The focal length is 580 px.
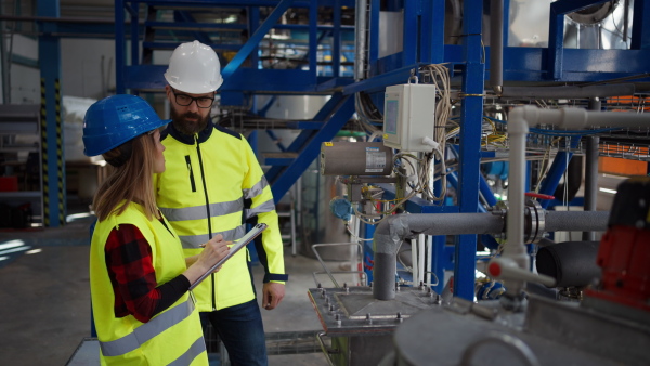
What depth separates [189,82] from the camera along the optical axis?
272 centimetres

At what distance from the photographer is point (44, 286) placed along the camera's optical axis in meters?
6.52

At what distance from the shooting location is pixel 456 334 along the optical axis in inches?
40.5

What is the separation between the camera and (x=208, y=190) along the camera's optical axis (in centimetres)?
256

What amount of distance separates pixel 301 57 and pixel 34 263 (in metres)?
4.50

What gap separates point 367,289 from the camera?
2391 millimetres

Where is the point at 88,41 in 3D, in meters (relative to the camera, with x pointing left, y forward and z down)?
(6.69, 16.36, -4.00)

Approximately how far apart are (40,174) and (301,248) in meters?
4.54

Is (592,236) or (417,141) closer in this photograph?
(417,141)

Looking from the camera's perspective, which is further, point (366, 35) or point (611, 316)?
point (366, 35)

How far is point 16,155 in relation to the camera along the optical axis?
11.2 metres

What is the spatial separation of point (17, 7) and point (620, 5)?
35.4 feet

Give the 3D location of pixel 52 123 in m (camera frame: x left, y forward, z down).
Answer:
(4.34, 9.21, -0.94)

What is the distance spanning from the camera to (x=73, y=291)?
6355mm

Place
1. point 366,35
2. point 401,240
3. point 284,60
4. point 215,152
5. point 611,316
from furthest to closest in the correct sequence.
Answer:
1. point 284,60
2. point 366,35
3. point 215,152
4. point 401,240
5. point 611,316

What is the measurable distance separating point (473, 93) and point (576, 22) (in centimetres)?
215

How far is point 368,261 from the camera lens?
4.45m

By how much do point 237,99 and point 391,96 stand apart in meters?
2.67

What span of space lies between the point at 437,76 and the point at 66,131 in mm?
9680

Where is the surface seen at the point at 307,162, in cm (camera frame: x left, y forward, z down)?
(14, 463, -16)

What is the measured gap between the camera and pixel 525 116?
3.84ft

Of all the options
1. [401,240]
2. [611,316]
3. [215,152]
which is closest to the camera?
[611,316]

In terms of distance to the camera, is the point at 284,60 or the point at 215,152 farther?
the point at 284,60
